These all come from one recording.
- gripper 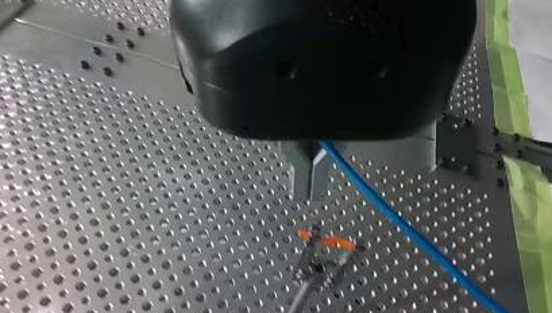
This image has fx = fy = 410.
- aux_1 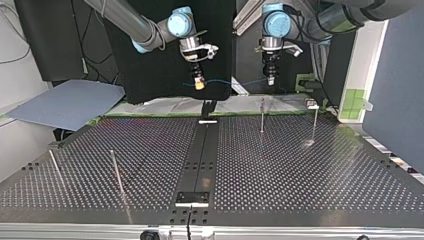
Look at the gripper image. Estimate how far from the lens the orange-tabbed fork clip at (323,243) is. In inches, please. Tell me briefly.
The orange-tabbed fork clip at (323,243) lies at roughly 16.1 inches from the camera.
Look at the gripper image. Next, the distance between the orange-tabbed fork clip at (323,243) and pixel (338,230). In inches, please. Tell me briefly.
A string stretched from the orange-tabbed fork clip at (323,243) to pixel (338,230) would measure 1.0 inches.
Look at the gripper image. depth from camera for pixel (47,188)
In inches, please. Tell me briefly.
Pixel (47,188) lies at roughly 16.1 inches from the camera.
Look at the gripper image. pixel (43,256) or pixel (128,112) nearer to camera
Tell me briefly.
For pixel (43,256) versus pixel (128,112), closer to the camera is pixel (43,256).
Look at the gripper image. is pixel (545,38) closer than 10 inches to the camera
no
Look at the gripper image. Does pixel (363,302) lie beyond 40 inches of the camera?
no
